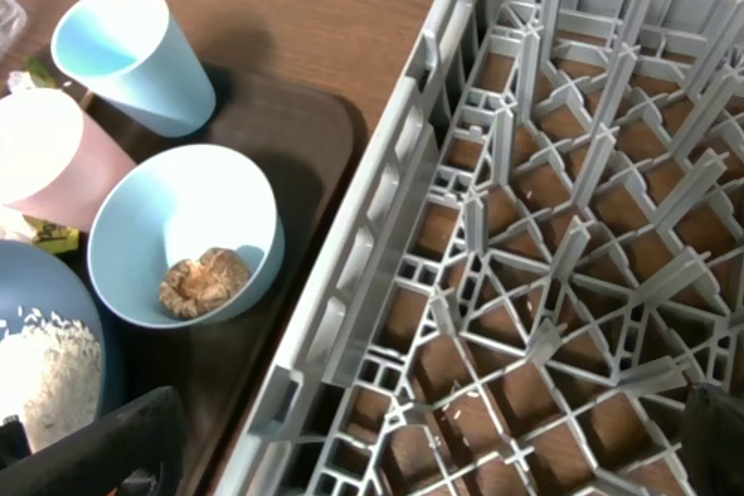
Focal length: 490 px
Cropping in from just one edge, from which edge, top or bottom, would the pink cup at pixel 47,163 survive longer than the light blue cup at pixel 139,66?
Top
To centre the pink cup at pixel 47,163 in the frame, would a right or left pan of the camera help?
Left
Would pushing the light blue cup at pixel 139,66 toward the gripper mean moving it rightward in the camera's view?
Yes
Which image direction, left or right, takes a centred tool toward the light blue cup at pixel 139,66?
Left
